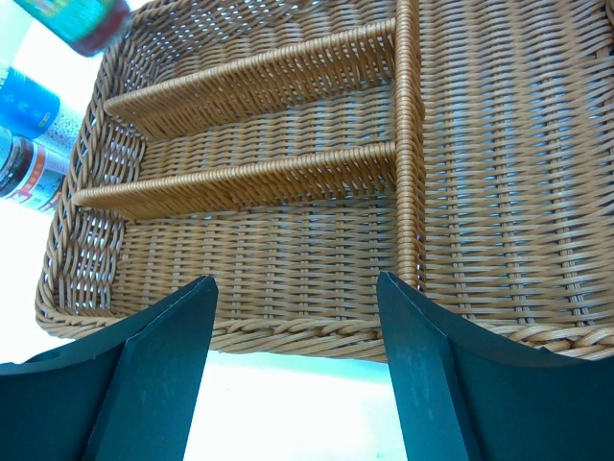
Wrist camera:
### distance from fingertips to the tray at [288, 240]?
11.5 cm.

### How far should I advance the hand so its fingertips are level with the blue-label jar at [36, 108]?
26.8 cm.

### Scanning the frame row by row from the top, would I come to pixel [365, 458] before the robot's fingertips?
No.

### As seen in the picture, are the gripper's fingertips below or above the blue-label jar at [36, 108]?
Below.

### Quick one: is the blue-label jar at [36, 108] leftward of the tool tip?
Yes.

